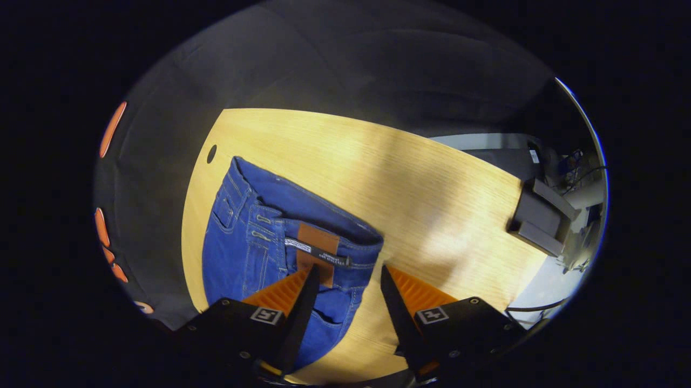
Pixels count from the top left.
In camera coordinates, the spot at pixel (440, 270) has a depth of 122 mm.
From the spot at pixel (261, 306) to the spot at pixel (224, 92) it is 605 mm.
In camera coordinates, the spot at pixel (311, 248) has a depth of 140 mm.
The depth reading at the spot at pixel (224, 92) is 327 mm.
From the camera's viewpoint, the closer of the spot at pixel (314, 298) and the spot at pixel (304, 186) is the spot at pixel (314, 298).
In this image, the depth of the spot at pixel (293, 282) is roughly 108 mm.
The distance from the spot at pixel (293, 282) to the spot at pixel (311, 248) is 40 mm.
